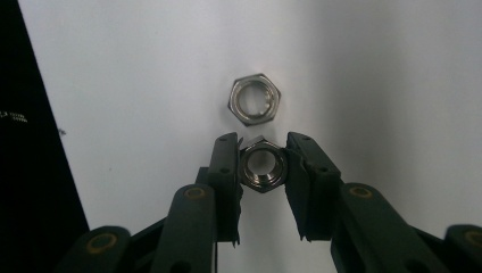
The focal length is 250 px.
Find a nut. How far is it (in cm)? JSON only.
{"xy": [258, 80], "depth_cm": 10.6}
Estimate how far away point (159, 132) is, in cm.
11.6
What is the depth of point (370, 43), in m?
0.112
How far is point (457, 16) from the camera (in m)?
0.110
